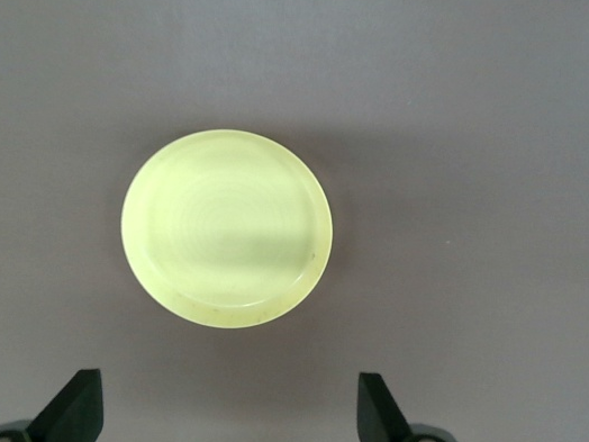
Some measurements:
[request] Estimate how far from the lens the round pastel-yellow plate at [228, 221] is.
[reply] around 39.7 centimeters
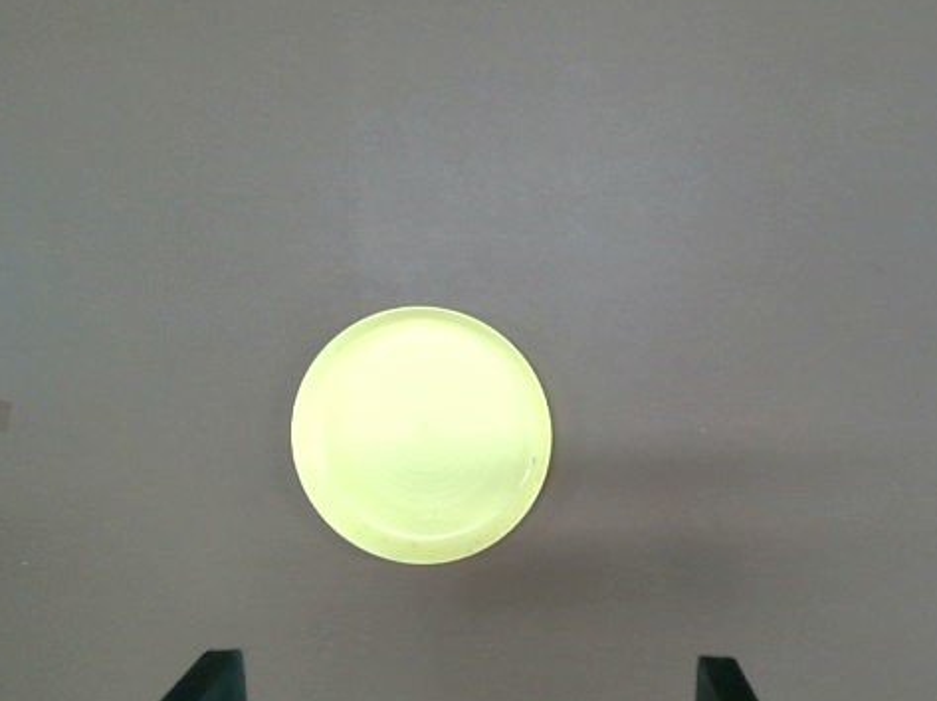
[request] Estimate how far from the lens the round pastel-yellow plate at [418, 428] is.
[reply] around 56.1 centimeters
